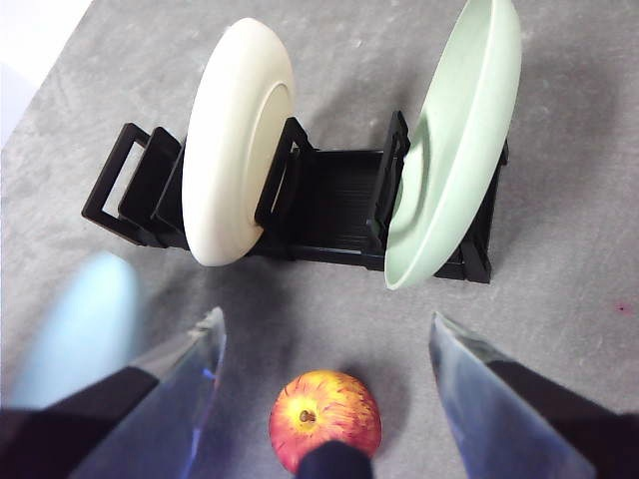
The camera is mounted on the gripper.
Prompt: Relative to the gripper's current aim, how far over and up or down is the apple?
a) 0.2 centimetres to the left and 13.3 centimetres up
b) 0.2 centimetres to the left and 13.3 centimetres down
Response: b)

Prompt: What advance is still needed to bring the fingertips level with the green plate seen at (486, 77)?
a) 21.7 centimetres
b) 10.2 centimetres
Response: b)

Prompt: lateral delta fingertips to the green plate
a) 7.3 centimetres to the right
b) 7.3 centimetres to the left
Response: a)

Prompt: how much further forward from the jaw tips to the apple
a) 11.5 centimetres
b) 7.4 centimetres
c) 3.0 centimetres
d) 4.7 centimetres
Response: a)

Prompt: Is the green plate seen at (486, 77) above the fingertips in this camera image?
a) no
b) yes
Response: b)

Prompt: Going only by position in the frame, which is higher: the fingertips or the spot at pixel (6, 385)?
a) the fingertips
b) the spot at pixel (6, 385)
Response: a)

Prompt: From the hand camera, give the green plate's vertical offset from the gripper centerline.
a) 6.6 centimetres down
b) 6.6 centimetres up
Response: b)

